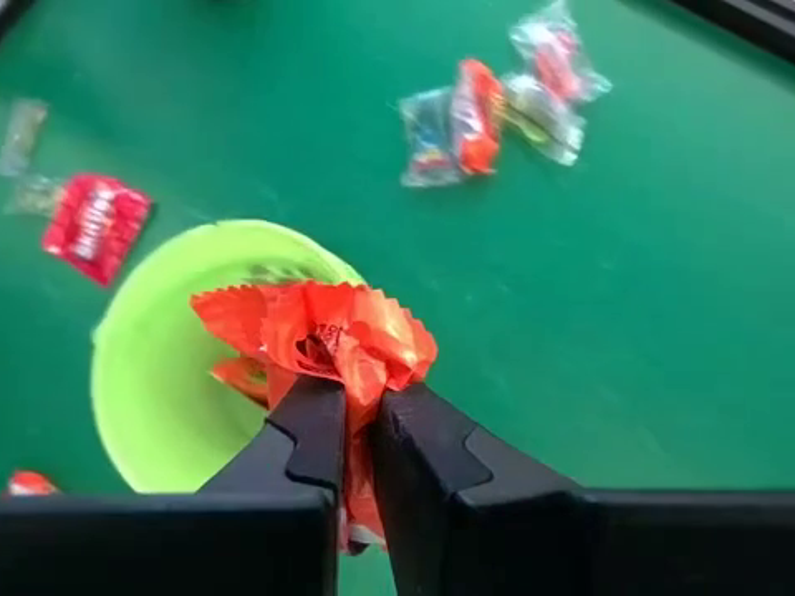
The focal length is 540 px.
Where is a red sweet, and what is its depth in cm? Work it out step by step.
Position in the image: (105, 209)
Endpoints: (73, 264), (117, 180)
Apparent span = √((117 − 73)² + (264 − 180)²) = 95 px
Real span ≈ 7.7 cm
Depth = focal length × real span / apparent span = 540 × 7.7 / 95 = 43.8 cm
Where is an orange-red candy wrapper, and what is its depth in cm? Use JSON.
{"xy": [370, 350], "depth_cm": 9.9}
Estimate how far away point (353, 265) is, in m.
0.373
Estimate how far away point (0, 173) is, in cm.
48.5
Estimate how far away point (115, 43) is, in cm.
48.2
